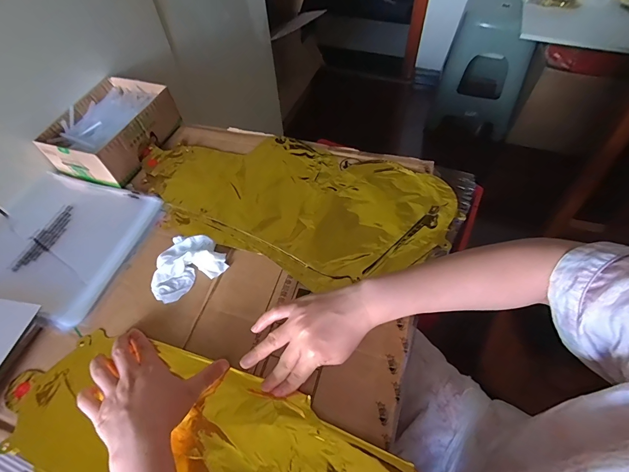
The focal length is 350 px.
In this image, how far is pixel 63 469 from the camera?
1.103 ft

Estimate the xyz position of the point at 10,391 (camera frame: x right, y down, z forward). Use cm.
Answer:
(-33.7, 17.2, 38.3)

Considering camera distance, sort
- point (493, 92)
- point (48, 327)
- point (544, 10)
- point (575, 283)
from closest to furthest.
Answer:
point (575, 283) → point (48, 327) → point (544, 10) → point (493, 92)

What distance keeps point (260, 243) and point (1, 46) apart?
0.516 m

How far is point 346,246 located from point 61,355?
36.7cm

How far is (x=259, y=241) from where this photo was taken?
1.579ft

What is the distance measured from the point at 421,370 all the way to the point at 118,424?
390mm

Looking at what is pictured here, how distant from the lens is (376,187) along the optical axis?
0.529 metres

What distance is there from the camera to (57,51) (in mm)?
574

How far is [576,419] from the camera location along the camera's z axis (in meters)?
0.304

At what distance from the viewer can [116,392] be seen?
1.133 feet

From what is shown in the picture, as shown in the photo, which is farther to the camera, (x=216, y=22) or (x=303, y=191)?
(x=216, y=22)

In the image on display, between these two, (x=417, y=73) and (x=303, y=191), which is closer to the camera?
(x=303, y=191)

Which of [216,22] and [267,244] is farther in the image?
[216,22]

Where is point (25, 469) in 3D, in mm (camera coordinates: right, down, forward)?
(-282, 228, 337)

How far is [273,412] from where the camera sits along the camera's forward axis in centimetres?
36.1

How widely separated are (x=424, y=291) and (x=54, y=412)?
409mm

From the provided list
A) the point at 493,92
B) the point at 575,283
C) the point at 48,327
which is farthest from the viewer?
the point at 493,92

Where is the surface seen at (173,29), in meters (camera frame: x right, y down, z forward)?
(-0.726, -1.059, 1.776)

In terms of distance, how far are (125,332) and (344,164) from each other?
15.39 inches

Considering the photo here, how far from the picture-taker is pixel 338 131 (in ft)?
7.217

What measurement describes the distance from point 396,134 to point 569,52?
2.806ft

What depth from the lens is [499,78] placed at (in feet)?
6.784
